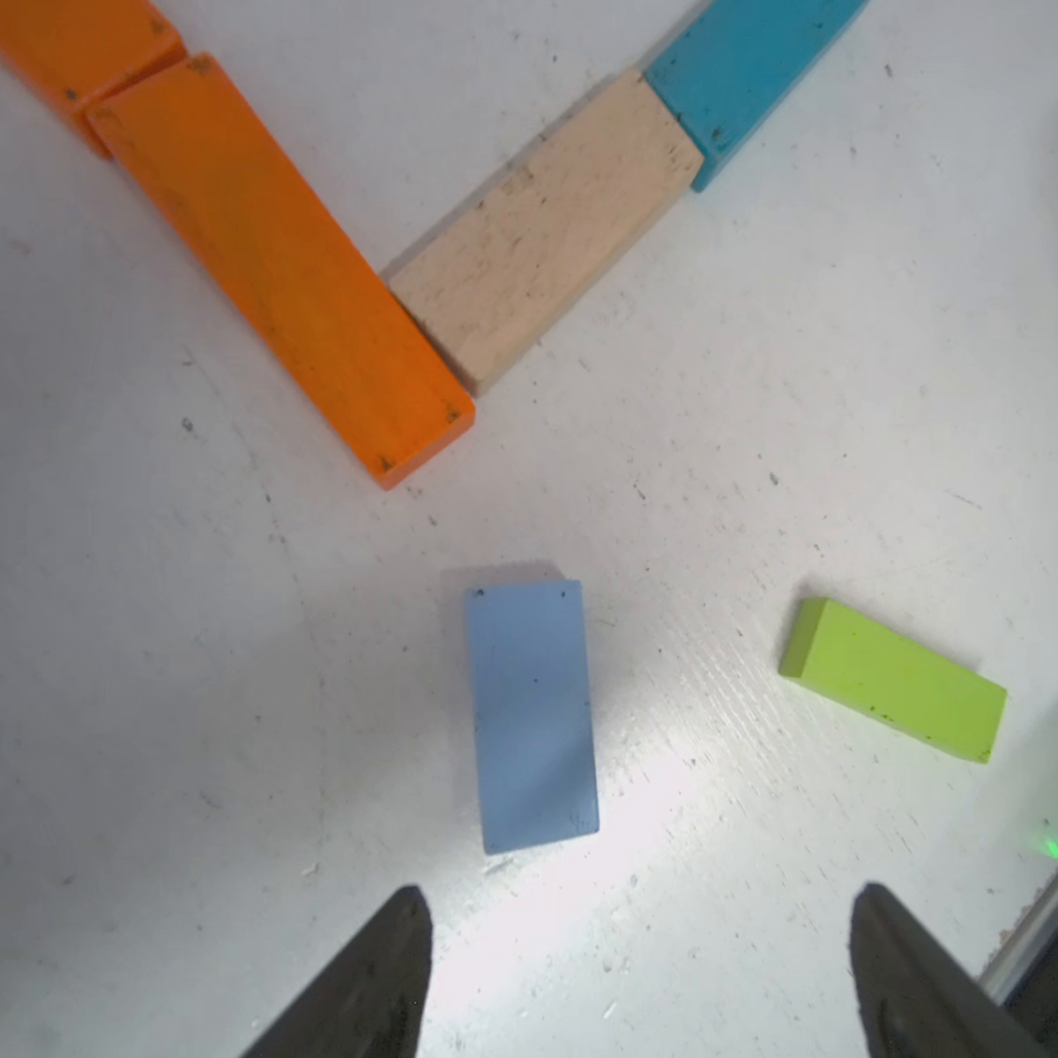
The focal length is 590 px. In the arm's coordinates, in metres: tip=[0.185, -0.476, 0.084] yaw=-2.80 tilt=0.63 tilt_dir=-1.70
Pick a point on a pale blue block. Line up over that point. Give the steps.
Pale blue block: pixel (530, 717)
Where the gripper would land: (541, 796)
Offset right in the image ≈ -0.003 m
Offset up in the image ≈ 0.018 m
Image right, in the arm's axes = (cos(yaw), sin(yaw)) = (cos(-2.80), sin(-2.80)) = (-0.942, -0.335)
Image up, in the arm's axes = (-sin(yaw), cos(yaw)) = (0.335, -0.942)
Move = offset right * image right + offset up * image up = -0.003 * (-0.942, -0.335) + 0.018 * (0.335, -0.942) = (0.009, -0.016) m
Goal = tip + move = (0.185, -0.476) + (0.009, -0.016) = (0.194, -0.492) m
Distance to move = sqrt(0.009^2 + (-0.016)^2) = 0.018 m
Lined up to begin with (within 0.02 m)? 0.018 < 0.02, so yes
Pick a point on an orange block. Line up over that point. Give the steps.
Orange block: pixel (275, 265)
Where the gripper would land: (541, 796)
Offset right in the image ≈ -0.061 m
Offset up in the image ≈ 0.112 m
Image right, in the arm's axes = (cos(yaw), sin(yaw)) = (cos(-2.80), sin(-2.80)) = (-0.942, -0.335)
Image up, in the arm's axes = (-sin(yaw), cos(yaw)) = (0.335, -0.942)
Move = offset right * image right + offset up * image up = -0.061 * (-0.942, -0.335) + 0.112 * (0.335, -0.942) = (0.095, -0.085) m
Goal = tip + move = (0.185, -0.476) + (0.095, -0.085) = (0.280, -0.561) m
Distance to move = sqrt(0.095^2 + (-0.085)^2) = 0.127 m
Lined up to begin with (within 0.02 m)? 0.127 >= 0.02, so no
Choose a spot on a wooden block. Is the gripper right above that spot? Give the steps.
Wooden block: pixel (543, 228)
Where the gripper would land: (541, 796)
Offset right in the image ≈ -0.001 m
Offset up in the image ≈ 0.134 m
Image right, in the arm's axes = (cos(yaw), sin(yaw)) = (cos(-2.80), sin(-2.80)) = (-0.942, -0.335)
Image up, in the arm's axes = (-sin(yaw), cos(yaw)) = (0.335, -0.942)
Move = offset right * image right + offset up * image up = -0.001 * (-0.942, -0.335) + 0.134 * (0.335, -0.942) = (0.046, -0.126) m
Goal = tip + move = (0.185, -0.476) + (0.046, -0.126) = (0.231, -0.602) m
Distance to move = sqrt(0.046^2 + (-0.126)^2) = 0.134 m
Lined up (within 0.02 m)? 0.134 >= 0.02, so no
